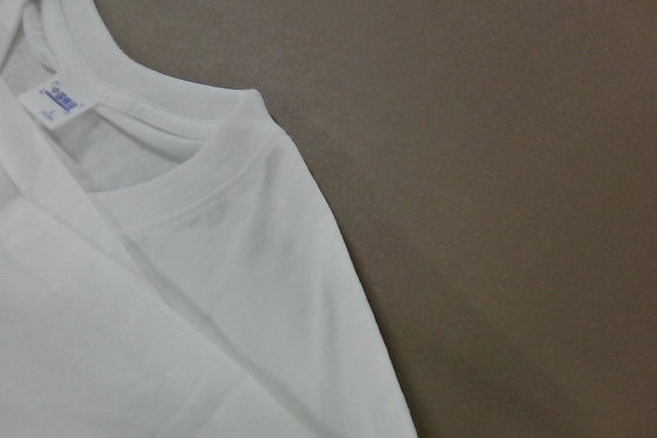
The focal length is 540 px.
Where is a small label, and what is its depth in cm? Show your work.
Position in the image: (58, 99)
Endpoints: (32, 114), (80, 87)
Size in the image = √((80 − 32)² + (114 − 87)²) = 55 px
Real size ≈ 2.7 cm
Distance = focal length × real size ÷ size in the image = 540 × 2.7 ÷ 55 = 26.5 cm
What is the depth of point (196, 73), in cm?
25.6
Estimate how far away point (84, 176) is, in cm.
24.6
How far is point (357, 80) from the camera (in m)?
0.241
